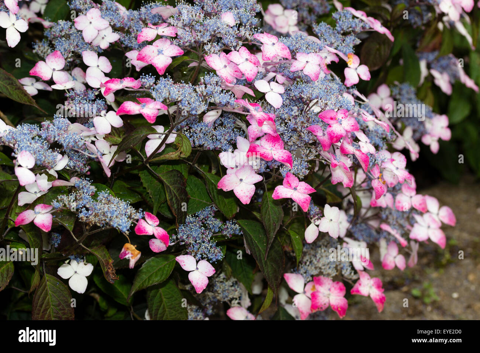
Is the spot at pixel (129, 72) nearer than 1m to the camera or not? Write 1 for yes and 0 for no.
1
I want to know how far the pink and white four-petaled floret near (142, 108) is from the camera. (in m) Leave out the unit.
0.496
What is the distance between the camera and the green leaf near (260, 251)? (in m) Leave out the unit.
0.543
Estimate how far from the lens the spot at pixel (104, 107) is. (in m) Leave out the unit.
0.556
